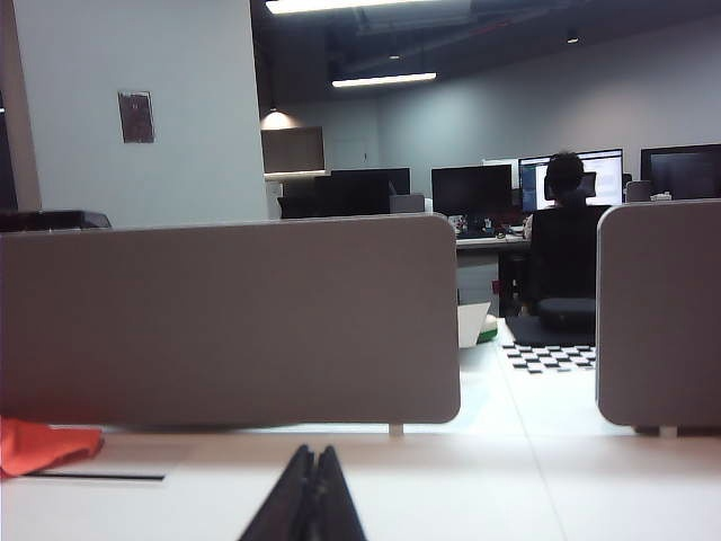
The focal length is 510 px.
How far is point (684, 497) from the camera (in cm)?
61.2
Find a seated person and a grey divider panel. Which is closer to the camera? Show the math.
Seated person: pixel (564, 174), depth ≈ 270.0 cm
Grey divider panel: pixel (225, 321), depth ≈ 78.8 cm
Depths: 78.8 < 270.0
Closer: grey divider panel
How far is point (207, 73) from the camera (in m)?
2.044
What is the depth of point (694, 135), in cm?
486.8
